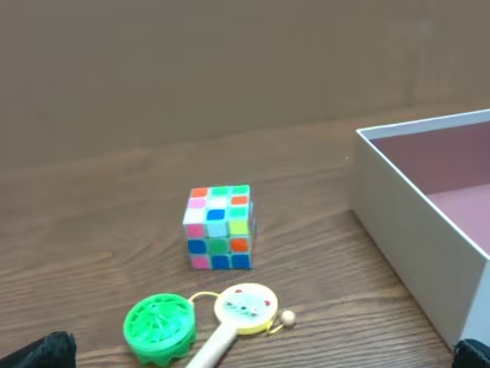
**Question:** If air were blown at the green round toy from the photo's middle outward, which way would the green round toy be pushed, left or right?
A) right B) left
**Answer:** B

**Question:** If a scanner read this picture from top to bottom, which of the green round toy or the colourful puzzle cube seen at (x=218, y=224) would get scanned first?
A) the green round toy B) the colourful puzzle cube
**Answer:** B

